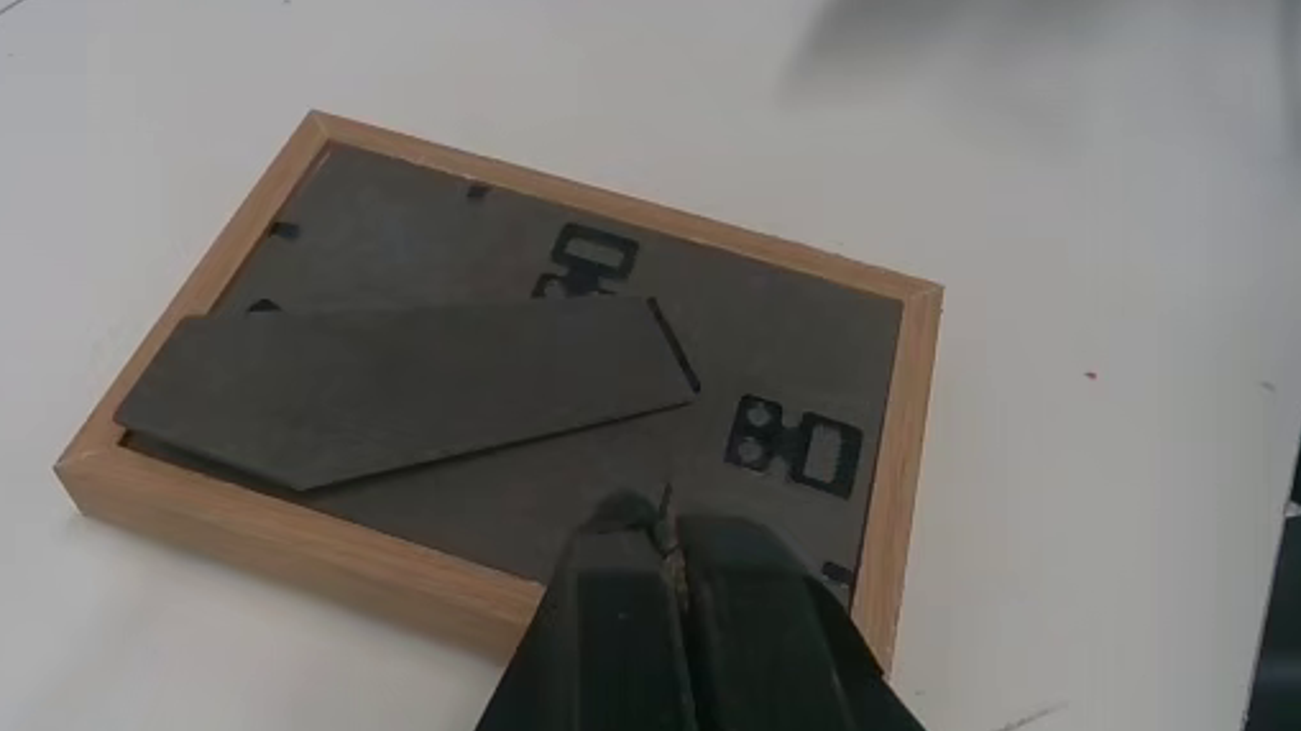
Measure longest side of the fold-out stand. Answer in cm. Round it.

About 10 centimeters

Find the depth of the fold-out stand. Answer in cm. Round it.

About 17 centimeters

